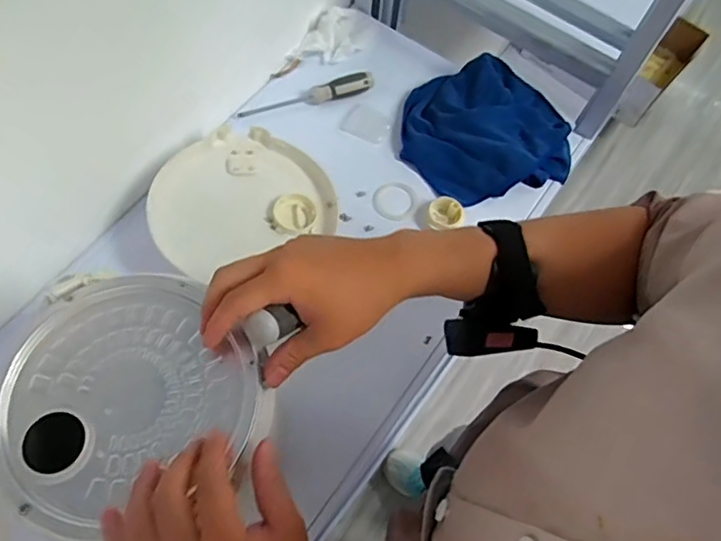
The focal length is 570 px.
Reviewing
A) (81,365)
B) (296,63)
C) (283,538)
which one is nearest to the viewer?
(283,538)

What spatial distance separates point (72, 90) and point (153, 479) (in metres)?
0.550

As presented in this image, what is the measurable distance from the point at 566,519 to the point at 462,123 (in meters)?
0.554

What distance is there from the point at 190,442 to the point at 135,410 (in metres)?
0.052

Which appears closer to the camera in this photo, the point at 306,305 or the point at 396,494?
the point at 306,305

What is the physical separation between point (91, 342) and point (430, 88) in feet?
1.797

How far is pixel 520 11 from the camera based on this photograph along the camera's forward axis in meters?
0.761

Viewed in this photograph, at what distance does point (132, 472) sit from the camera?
15.44 inches

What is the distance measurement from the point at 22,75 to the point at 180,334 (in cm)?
46.1

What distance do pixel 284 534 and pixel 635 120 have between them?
5.880ft

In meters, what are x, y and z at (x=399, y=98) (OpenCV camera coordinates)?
(0.055, -0.242, 0.803)

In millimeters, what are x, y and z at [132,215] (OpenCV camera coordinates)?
(-275, -67, 687)

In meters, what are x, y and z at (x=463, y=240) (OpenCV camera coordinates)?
(0.078, -0.023, 0.428)

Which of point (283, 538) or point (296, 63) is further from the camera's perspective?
point (296, 63)

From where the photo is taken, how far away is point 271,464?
383 mm

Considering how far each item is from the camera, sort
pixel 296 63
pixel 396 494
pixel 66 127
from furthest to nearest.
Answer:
1. pixel 396 494
2. pixel 296 63
3. pixel 66 127

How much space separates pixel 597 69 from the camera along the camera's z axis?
74.2cm

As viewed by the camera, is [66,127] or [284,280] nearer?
[284,280]

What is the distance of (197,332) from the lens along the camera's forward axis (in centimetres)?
43.6

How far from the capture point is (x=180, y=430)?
0.406 metres

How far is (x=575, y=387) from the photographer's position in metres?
0.362

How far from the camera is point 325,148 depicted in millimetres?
744

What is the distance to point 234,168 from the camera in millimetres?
687
